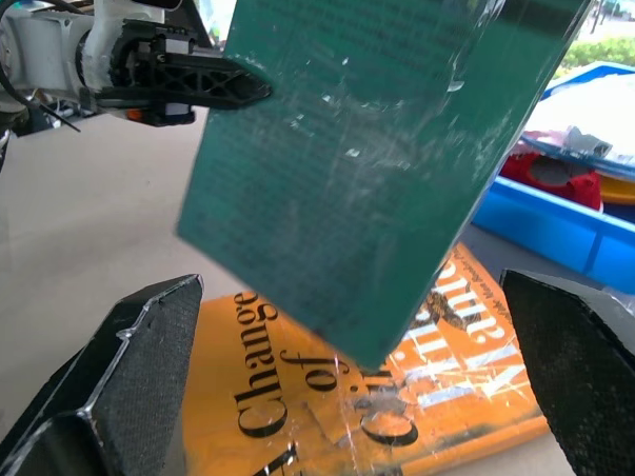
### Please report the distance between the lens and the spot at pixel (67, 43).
The spot at pixel (67, 43) sits about 27.0 centimeters away.

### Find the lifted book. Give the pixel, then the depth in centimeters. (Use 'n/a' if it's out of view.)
(380, 157), 21.3 centimeters

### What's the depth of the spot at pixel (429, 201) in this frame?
20.6 centimeters or so.

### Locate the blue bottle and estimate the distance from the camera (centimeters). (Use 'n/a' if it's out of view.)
n/a

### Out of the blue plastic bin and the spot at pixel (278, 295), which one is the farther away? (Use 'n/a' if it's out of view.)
My answer is the blue plastic bin.

